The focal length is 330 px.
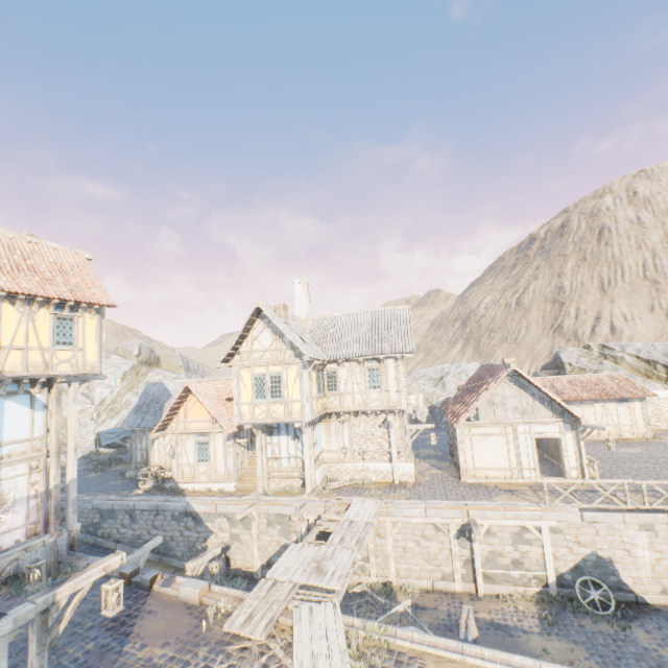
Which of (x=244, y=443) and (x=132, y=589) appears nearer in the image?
(x=132, y=589)

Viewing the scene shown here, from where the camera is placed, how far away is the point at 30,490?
40.6 ft

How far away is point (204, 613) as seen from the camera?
30.1 ft

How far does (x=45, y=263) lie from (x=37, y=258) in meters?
0.34

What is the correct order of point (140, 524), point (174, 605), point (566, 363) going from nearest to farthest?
1. point (174, 605)
2. point (140, 524)
3. point (566, 363)

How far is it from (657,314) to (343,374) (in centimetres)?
5518

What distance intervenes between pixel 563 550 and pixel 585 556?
780mm

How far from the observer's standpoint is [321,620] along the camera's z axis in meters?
8.36

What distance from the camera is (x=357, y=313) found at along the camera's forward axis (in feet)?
70.6

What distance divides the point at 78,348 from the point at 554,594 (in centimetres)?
2173

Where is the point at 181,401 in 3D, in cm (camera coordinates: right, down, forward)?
(-900, 396, 1966)

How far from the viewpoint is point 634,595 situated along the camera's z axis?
1277 cm

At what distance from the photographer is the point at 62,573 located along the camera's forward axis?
38.4ft

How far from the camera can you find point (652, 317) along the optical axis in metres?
48.6

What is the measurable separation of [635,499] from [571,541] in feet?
11.8

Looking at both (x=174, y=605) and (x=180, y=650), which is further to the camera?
(x=174, y=605)

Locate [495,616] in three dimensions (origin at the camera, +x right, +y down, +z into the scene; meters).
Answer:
(6.10, 10.68, 12.63)

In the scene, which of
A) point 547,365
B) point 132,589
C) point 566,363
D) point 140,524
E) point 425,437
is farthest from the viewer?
point 547,365

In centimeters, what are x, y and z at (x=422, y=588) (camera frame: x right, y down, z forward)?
(382, 1102, 1448)

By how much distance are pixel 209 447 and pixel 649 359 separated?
1510 inches

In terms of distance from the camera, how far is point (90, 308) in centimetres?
1445

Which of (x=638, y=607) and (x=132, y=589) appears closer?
(x=132, y=589)

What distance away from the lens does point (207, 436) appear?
1975cm
